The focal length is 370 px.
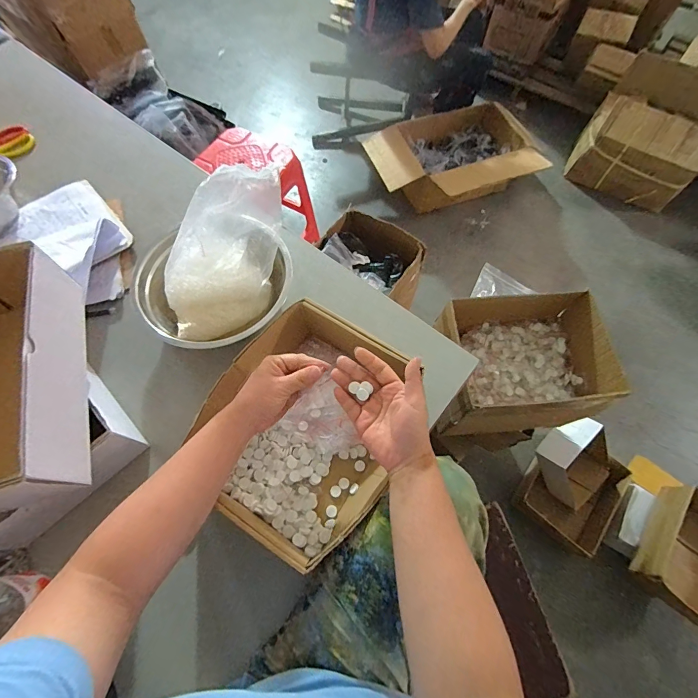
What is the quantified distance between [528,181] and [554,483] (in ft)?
5.79

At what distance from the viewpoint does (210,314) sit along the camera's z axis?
58.3 centimetres

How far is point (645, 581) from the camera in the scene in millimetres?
1135

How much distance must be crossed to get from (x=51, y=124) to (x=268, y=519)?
3.482 ft

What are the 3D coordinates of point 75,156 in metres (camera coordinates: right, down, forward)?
(-0.627, -0.440, 0.839)

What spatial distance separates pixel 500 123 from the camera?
189.2 centimetres

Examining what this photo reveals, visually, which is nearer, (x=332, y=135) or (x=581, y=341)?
(x=581, y=341)

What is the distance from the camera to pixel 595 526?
4.150 feet

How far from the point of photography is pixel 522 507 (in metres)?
1.32

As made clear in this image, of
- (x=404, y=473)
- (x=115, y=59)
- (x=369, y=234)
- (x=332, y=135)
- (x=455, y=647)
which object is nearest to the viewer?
(x=455, y=647)

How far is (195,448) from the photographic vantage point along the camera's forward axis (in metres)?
0.41

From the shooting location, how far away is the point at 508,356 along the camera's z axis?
0.87 metres

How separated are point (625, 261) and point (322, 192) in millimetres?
1590

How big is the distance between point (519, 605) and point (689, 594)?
2.891ft

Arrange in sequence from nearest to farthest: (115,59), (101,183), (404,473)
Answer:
1. (404,473)
2. (101,183)
3. (115,59)

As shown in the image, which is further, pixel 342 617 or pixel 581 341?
pixel 581 341

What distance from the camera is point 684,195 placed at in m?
2.02

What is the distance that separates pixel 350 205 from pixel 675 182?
1.68 meters

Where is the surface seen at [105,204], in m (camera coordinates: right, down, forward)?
(-0.501, -0.298, 0.755)

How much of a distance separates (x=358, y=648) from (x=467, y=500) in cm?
19.8

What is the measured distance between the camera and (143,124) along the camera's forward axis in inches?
56.29

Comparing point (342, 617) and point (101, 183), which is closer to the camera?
point (342, 617)

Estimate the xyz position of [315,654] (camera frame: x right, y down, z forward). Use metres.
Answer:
(-0.037, 0.338, 0.405)
